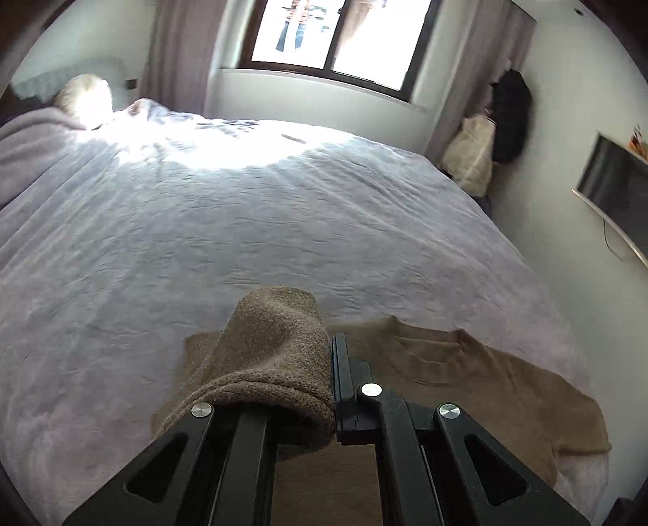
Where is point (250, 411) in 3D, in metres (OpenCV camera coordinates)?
(-0.023, 0.041, 0.067)

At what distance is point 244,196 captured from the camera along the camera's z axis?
439 mm

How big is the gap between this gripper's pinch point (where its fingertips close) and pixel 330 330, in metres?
0.126

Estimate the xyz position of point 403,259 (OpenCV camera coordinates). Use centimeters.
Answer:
(12.2, -3.0, 38.1)

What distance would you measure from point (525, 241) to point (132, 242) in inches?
69.75

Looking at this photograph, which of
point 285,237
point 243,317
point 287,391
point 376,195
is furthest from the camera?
point 376,195

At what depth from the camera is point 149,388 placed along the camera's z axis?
0.547ft

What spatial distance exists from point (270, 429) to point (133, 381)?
0.196 meters

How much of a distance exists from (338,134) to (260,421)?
121.3 centimetres

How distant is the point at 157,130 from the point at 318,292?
0.964 meters

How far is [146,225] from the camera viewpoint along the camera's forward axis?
321 millimetres

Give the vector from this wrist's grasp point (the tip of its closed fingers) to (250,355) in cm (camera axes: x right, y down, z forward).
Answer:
(-3.5, 0.2, -1.9)

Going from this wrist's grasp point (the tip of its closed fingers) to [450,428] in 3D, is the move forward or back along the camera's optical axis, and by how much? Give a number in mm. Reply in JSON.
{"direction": "back", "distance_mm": 76}

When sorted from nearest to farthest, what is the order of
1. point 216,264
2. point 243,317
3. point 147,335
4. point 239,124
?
point 243,317, point 147,335, point 216,264, point 239,124

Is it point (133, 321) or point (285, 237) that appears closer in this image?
point (133, 321)

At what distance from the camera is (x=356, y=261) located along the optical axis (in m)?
0.356

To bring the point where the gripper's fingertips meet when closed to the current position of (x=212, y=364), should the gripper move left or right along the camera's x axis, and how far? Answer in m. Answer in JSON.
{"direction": "left", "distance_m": 0.056}

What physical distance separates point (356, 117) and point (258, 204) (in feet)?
4.699

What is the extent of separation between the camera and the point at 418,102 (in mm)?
1392

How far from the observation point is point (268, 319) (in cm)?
12.2

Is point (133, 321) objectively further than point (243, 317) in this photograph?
Yes

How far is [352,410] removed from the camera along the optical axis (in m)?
0.071

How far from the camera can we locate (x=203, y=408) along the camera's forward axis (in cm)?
6.4

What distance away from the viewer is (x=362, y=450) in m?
0.163

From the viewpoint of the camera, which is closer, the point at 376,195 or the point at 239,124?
the point at 376,195

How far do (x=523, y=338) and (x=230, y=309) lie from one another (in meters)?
0.424

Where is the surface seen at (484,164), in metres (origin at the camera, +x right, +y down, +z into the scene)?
(0.987, -0.711, 1.224)
